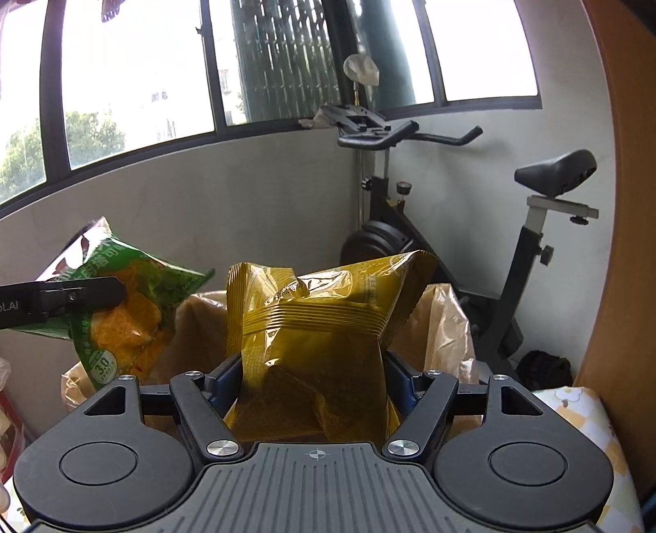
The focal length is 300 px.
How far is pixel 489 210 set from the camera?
959 mm

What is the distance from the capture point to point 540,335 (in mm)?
904

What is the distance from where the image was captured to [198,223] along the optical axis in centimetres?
110.8

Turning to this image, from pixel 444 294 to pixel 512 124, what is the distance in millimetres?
944

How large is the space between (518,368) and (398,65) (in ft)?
4.751

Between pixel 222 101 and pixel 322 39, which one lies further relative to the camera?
pixel 322 39

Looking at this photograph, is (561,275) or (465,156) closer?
(561,275)

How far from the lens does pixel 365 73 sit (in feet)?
3.925

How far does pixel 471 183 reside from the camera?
3.238 feet

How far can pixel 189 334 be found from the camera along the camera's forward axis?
331 mm

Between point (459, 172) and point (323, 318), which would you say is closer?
point (323, 318)

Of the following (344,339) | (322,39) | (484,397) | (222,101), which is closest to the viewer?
(484,397)

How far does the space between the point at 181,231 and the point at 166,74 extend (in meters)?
0.731

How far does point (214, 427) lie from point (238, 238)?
1.206 meters

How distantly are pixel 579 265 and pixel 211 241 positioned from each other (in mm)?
1324

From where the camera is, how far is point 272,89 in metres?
1.329

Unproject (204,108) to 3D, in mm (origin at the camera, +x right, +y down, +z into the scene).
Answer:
(-485, -780, 1127)

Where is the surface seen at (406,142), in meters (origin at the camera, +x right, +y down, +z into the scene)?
(0.391, -0.607, 1.167)

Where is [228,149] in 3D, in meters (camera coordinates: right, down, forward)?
(-0.336, -0.533, 1.091)

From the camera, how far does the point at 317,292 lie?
0.121m

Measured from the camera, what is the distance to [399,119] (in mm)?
1245

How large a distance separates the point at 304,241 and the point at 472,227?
0.727m

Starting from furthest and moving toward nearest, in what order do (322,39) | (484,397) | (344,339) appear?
(322,39) → (344,339) → (484,397)
